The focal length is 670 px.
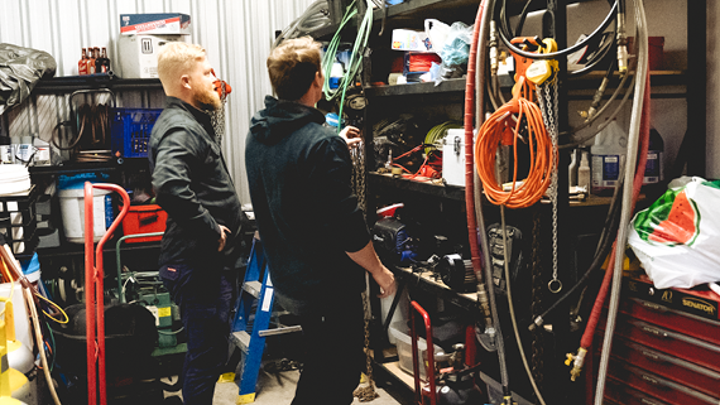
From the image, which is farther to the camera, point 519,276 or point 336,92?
point 336,92

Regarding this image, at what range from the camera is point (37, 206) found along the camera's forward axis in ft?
15.2

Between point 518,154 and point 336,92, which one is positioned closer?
point 518,154

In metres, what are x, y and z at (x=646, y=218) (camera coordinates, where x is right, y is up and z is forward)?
(1.04, -0.06, 2.40)

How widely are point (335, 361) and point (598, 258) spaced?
1.07m

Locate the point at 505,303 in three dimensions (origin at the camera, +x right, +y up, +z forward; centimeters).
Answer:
(63, -44, 286)

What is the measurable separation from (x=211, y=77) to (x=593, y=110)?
5.87 feet

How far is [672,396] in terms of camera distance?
2275 millimetres

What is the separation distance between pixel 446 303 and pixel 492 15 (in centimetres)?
199

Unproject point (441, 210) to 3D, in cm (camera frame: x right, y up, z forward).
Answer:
(49, -5, 403)

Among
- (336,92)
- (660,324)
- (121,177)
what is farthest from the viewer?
(121,177)

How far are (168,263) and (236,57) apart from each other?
269 centimetres

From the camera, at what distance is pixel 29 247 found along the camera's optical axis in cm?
383

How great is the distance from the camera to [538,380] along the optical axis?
262cm

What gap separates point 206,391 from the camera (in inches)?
119

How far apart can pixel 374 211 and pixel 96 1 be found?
8.90 ft

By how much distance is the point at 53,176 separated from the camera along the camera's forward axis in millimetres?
4814

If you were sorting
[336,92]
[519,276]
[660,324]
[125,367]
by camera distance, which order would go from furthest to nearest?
[336,92] > [125,367] > [519,276] > [660,324]

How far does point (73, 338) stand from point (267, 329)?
1.09 metres

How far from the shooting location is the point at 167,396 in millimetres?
3980

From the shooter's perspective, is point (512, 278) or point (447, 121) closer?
point (512, 278)

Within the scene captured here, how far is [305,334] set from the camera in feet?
8.71

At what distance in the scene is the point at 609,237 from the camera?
2421 mm
